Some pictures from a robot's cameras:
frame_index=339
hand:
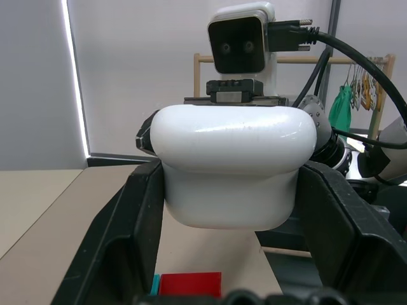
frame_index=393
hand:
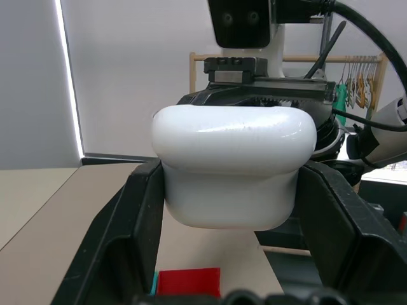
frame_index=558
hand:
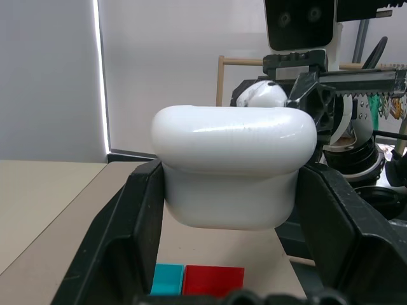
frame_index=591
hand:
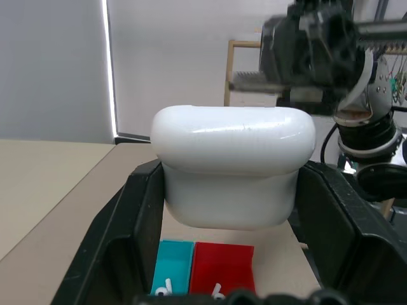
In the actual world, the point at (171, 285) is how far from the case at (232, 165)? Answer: ~9.7 inches
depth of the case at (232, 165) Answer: Maybe 3.1 inches.
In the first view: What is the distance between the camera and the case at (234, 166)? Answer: The depth is 3.2 inches.
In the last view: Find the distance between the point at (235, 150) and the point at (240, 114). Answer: Around 0.5 inches.
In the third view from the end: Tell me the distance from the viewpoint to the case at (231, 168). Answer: Roughly 3.2 inches from the viewpoint.
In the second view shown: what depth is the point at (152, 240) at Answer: The camera is 3.0 inches from the point at (152, 240).
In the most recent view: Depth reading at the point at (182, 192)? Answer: Estimated at 3.6 inches.
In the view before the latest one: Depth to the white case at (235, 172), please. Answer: About 3.3 inches from the camera.
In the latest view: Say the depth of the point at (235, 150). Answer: Estimated at 3.0 inches.
